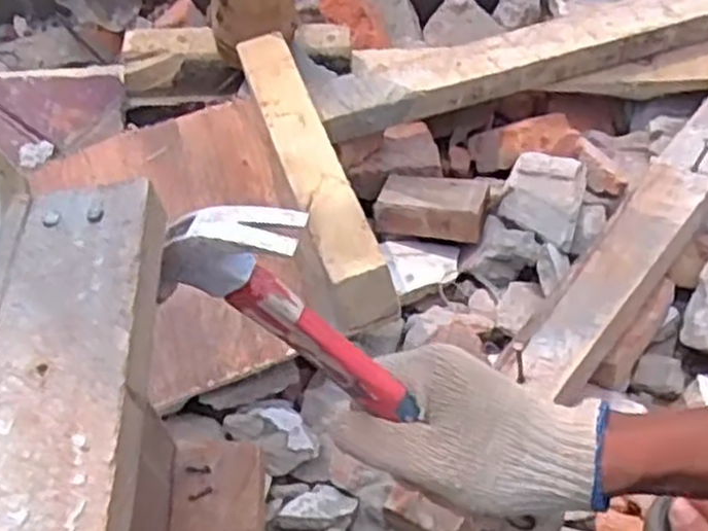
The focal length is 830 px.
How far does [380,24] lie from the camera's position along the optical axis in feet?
2.880

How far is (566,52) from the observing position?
2.593ft

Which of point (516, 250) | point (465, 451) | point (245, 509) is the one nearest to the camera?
point (465, 451)

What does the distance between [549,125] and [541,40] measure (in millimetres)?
82

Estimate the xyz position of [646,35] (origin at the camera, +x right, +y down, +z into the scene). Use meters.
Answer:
(0.290, -0.227, 0.818)

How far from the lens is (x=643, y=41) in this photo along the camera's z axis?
2.691ft

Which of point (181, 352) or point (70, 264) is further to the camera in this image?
point (181, 352)

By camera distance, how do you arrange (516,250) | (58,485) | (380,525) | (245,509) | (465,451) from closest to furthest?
(58,485) < (465,451) < (245,509) < (380,525) < (516,250)

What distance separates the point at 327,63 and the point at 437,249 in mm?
204

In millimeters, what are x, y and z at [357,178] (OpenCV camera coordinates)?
(3, -83, 788)

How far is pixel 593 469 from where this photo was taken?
1.284 ft

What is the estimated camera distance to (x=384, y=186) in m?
0.762

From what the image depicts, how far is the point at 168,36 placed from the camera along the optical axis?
78.5cm

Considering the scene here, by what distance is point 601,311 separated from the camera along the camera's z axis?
63.6cm

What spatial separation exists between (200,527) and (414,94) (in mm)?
422

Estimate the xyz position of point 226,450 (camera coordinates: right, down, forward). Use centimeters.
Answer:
(-8.3, 12.1, 54.0)

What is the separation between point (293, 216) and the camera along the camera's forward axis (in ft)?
1.155

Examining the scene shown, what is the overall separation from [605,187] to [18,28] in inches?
25.58

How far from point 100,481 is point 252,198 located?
1.382ft

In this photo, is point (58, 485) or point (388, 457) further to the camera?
point (388, 457)

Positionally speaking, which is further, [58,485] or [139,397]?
[139,397]

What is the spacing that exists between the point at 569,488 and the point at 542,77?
50.7cm

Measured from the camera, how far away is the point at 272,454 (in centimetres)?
62.1
